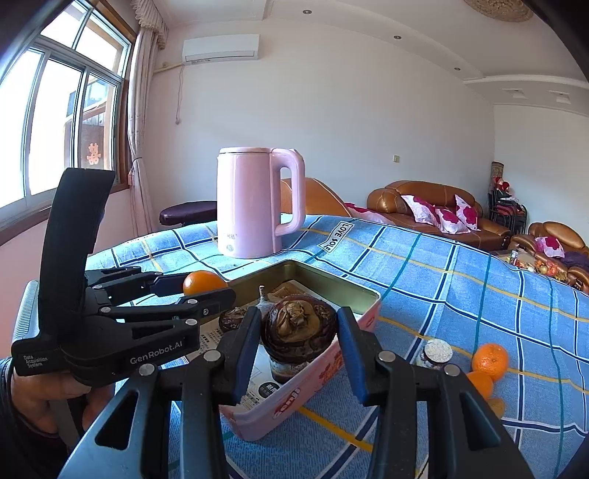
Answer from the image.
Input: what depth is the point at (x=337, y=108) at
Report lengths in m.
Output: roughly 2.093 m
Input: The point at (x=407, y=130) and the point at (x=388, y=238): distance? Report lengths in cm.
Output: roughly 274.2 cm
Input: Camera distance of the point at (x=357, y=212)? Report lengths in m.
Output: roughly 1.487 m
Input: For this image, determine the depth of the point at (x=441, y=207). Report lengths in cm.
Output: roughly 237.6 cm
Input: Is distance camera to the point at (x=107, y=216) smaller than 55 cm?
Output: nope
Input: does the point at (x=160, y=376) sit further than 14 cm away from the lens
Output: nope
